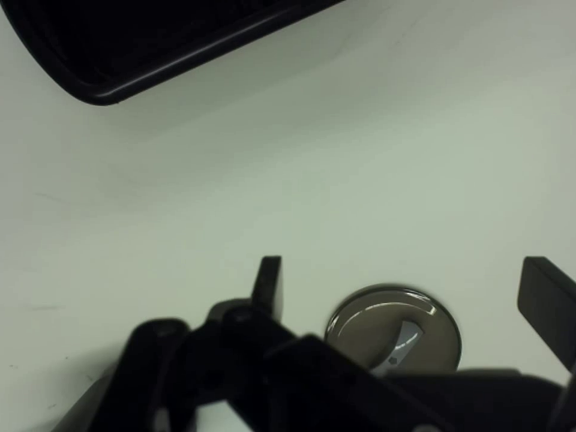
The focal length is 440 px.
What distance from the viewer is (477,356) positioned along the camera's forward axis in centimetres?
35.7

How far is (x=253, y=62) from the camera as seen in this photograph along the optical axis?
12.42 inches

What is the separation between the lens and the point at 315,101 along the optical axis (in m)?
0.317

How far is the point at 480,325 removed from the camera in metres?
0.348

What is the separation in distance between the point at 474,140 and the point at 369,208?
0.089 meters

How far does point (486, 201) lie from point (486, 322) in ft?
0.334

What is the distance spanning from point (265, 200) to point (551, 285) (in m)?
0.237

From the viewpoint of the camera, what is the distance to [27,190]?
14.78 inches

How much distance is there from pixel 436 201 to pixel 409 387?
25.6 cm

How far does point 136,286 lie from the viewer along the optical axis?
38.7 centimetres

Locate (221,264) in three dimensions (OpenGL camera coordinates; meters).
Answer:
(-0.055, -0.040, -0.367)

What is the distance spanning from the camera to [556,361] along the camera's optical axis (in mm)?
348

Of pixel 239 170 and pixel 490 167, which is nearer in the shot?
pixel 490 167

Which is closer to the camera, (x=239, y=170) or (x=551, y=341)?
(x=551, y=341)

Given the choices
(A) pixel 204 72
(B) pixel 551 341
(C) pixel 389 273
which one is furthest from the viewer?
(C) pixel 389 273

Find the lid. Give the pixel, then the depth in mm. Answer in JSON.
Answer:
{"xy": [371, 326], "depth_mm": 355}

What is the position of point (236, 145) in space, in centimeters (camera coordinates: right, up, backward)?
(-3.8, 5.3, -33.6)

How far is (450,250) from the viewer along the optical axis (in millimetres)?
333
